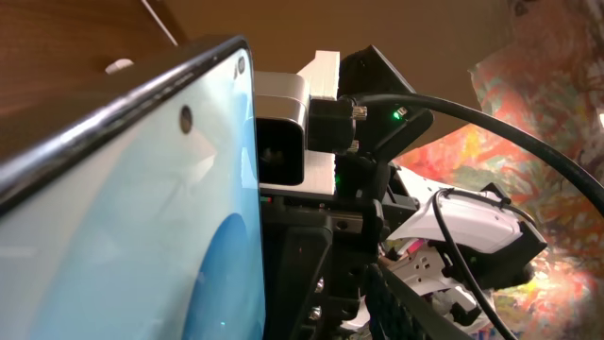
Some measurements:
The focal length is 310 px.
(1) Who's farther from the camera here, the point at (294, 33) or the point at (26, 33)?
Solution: The point at (294, 33), I'd say.
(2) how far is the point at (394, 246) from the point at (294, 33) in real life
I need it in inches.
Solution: About 24.7 in.
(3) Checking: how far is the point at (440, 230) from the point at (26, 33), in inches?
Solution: approx 22.2 in
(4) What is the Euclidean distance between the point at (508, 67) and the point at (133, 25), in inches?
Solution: About 97.4 in apart.
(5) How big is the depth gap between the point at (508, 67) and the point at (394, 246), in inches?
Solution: That's about 70.2 in.
